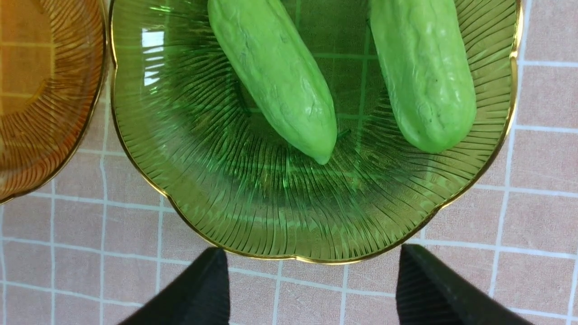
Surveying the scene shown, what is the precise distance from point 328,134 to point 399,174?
2.17 inches

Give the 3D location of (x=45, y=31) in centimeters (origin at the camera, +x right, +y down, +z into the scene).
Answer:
(-19.5, -10.7, 31.7)

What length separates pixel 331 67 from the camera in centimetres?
27.9

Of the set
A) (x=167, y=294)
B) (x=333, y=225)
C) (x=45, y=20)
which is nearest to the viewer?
(x=167, y=294)

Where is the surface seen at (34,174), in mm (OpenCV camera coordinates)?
(-199, 3, 311)

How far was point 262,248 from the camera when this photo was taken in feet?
0.876

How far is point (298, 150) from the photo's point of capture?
0.290m

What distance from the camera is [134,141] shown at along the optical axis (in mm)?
272

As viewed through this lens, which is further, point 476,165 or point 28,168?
point 28,168

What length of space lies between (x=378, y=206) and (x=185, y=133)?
144 millimetres

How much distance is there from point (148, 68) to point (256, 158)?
0.095 metres

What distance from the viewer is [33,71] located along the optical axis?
0.323 m

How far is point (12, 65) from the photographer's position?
0.325 m

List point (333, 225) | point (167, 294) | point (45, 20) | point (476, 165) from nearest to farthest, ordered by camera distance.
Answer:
1. point (167, 294)
2. point (476, 165)
3. point (333, 225)
4. point (45, 20)

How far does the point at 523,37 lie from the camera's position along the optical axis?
0.840 ft

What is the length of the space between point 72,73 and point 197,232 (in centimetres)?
16.1

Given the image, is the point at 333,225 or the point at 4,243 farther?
the point at 4,243

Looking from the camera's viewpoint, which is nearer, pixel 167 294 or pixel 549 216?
pixel 167 294

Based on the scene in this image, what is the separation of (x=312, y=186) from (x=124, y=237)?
0.508 feet

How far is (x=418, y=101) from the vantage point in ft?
0.734

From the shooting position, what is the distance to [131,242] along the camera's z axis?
0.321m

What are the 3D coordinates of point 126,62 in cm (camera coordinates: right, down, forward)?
(-11.1, -7.0, 26.7)

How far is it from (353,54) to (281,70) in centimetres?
6.3
